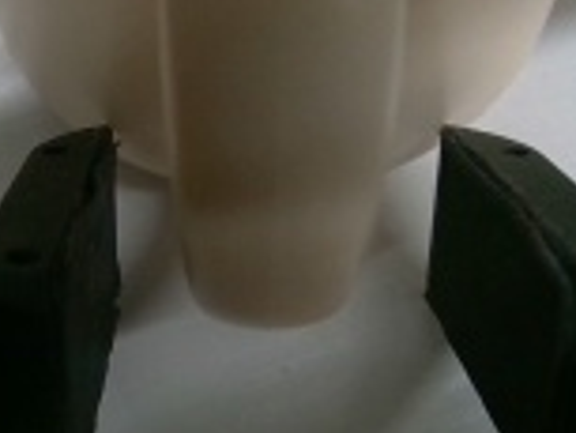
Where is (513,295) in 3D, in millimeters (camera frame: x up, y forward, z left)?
(-7, 78, -20)

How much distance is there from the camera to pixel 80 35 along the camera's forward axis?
0.09 metres

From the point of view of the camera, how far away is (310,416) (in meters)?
0.11

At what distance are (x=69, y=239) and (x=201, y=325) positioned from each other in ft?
0.14

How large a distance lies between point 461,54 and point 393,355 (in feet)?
0.14

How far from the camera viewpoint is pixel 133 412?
0.11 metres

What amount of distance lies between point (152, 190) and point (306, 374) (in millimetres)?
33

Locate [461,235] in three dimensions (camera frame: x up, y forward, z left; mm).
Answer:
(-2, 90, -18)

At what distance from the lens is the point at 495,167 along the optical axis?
8.5 centimetres

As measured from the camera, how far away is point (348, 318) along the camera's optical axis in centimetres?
11.4

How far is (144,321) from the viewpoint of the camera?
4.42 inches

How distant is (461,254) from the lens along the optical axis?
90mm

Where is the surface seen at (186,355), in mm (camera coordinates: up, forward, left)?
(-19, 111, 14)

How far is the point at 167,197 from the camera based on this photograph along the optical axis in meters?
0.12

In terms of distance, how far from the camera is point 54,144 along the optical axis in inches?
3.53
